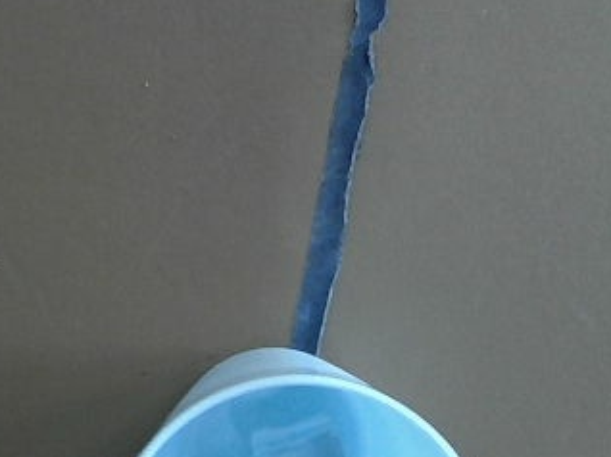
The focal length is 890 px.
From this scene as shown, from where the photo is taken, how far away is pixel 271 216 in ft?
0.86

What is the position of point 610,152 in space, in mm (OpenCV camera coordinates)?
(87, -22, 269)

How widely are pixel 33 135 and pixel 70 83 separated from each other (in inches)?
0.74

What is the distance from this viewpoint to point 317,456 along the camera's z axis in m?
0.26

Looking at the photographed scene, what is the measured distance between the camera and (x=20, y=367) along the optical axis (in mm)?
257

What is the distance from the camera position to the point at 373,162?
0.26m

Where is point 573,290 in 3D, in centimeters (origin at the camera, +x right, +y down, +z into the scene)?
(7.7, 1.8, 27.1)

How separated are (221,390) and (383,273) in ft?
0.30

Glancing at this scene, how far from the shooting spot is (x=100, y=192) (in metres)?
0.26

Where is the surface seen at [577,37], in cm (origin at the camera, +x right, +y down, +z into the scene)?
(7.8, -5.5, 26.6)

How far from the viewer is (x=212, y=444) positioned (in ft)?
0.85

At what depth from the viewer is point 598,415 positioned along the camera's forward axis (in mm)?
274

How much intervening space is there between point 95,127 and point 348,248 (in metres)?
0.08

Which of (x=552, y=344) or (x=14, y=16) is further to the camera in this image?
(x=552, y=344)

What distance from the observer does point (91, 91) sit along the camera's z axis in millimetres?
254

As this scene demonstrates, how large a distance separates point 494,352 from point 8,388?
0.470ft

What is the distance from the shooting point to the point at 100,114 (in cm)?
25.4

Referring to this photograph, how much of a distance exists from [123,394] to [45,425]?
25 mm

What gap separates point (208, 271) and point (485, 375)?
86 mm
